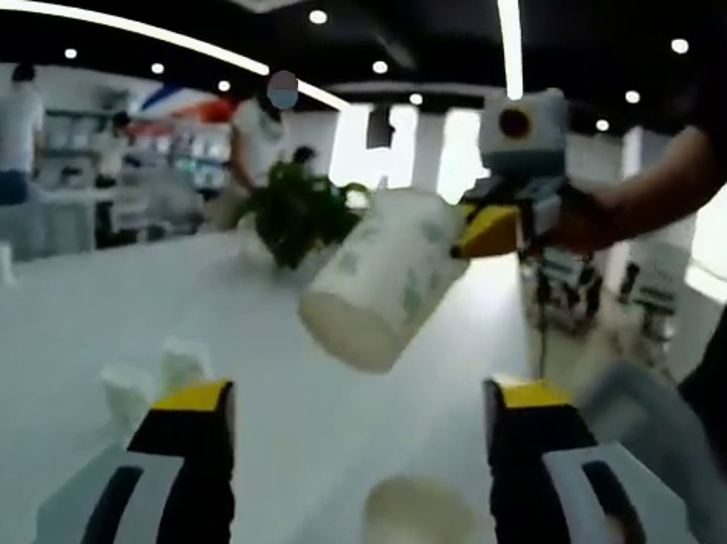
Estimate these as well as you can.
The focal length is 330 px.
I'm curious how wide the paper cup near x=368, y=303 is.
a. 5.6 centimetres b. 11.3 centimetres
a
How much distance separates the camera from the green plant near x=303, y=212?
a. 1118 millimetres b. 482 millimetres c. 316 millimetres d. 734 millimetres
d
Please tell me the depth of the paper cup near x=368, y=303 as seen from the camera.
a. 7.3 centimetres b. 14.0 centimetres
b
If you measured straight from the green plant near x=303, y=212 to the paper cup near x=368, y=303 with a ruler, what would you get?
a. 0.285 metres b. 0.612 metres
b
